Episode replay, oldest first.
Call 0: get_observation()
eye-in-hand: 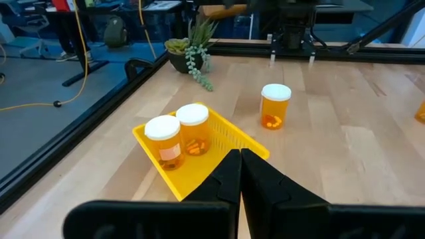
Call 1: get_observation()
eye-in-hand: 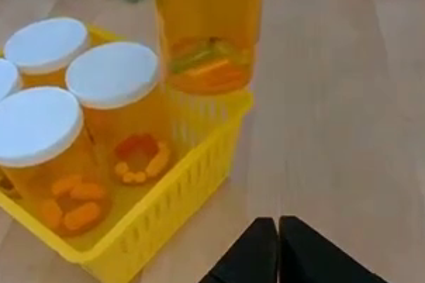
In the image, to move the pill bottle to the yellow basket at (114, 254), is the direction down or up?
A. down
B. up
A
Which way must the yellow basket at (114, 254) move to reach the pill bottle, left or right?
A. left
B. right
A
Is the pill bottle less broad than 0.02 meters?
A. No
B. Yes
A
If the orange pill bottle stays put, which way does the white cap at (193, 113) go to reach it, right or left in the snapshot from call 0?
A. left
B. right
B
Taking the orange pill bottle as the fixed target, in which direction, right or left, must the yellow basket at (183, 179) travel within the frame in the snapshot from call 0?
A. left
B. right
B
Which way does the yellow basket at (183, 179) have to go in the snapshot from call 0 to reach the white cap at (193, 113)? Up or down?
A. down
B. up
B
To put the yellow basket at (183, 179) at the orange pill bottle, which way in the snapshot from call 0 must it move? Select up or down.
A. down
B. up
B
